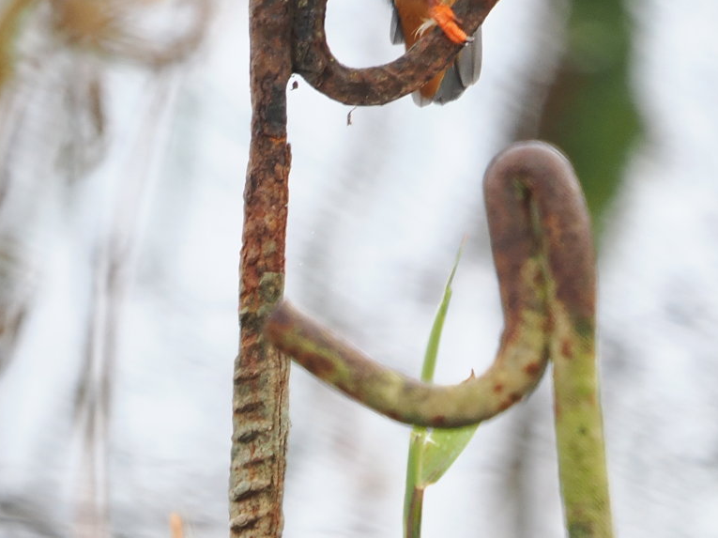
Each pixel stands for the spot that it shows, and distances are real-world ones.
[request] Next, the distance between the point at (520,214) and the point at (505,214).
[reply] 0.4 centimetres
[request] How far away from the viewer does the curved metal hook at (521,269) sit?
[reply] 52.2 centimetres
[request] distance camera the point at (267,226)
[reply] 54.9 centimetres
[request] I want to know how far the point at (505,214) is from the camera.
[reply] 52.6 centimetres
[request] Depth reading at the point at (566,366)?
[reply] 50.8 centimetres
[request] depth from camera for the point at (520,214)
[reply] 52.7 centimetres
